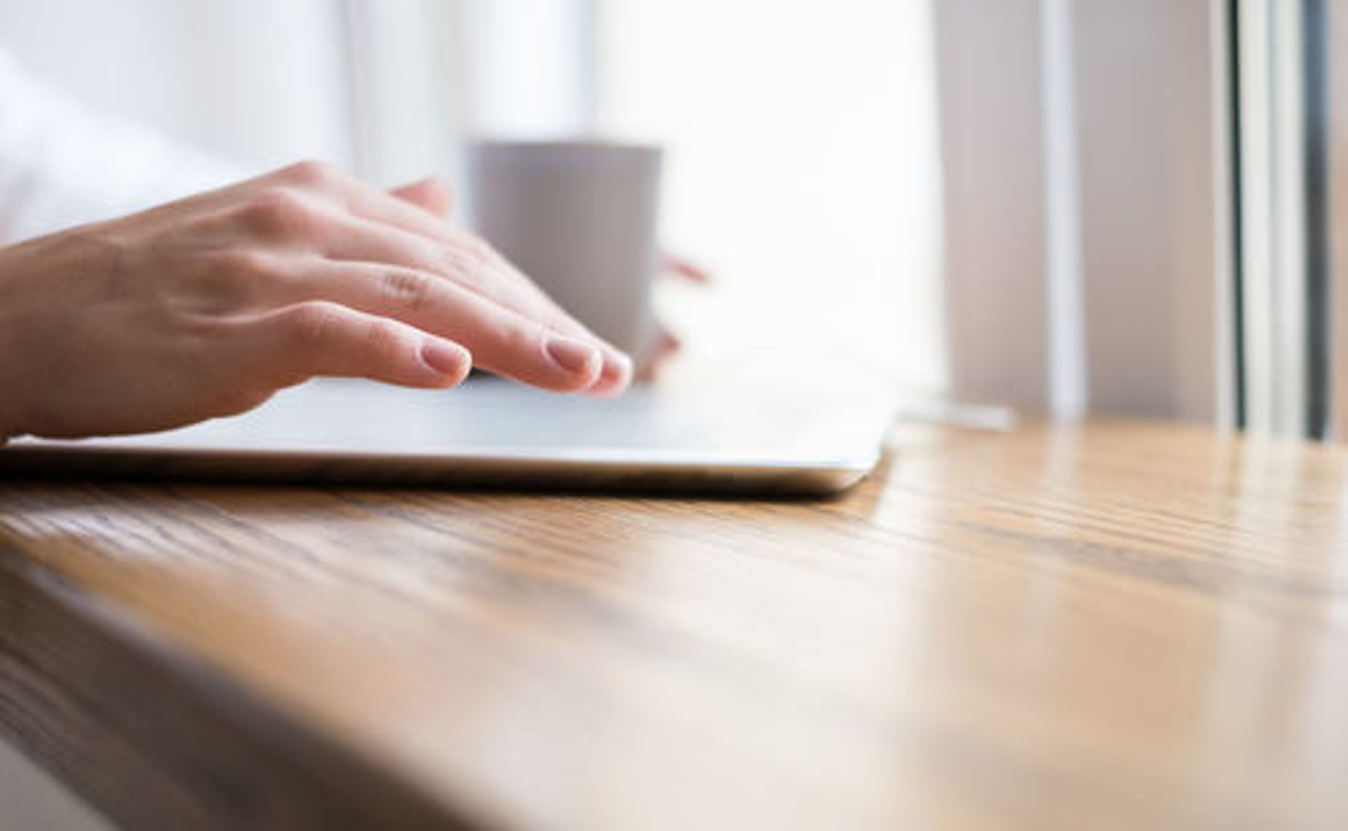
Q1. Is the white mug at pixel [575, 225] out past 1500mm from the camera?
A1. no

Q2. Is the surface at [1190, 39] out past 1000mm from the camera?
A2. no

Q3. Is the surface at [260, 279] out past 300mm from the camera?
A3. yes

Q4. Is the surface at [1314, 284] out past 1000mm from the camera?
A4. no

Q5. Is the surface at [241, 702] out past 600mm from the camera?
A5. no

